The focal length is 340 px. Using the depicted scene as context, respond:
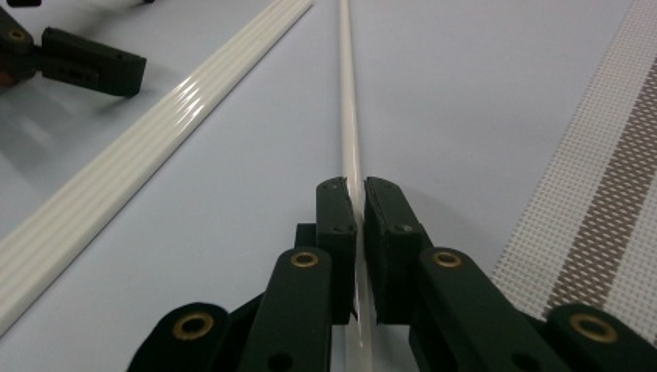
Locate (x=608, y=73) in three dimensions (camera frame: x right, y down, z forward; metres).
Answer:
(0.103, -0.042, 0.123)

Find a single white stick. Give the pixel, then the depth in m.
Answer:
(346, 93), 0.144 m

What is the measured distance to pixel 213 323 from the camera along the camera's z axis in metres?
0.055

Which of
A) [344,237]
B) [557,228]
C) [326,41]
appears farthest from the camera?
[326,41]

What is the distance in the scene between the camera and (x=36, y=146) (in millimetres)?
174

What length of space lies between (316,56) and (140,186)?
0.100 metres

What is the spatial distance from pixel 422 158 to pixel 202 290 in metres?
0.089

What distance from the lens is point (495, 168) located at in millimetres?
114

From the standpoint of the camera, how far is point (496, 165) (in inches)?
4.50

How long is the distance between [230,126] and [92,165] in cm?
6.7

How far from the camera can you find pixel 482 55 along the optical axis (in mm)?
141

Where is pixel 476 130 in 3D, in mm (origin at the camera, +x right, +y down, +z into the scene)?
(55, -20, 123)

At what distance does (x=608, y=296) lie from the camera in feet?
0.290

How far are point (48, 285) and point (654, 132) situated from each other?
0.725 ft

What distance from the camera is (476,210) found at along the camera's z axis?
10.8 cm

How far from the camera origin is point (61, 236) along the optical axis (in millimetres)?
137

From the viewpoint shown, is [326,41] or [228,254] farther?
[326,41]

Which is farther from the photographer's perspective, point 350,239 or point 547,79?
point 547,79
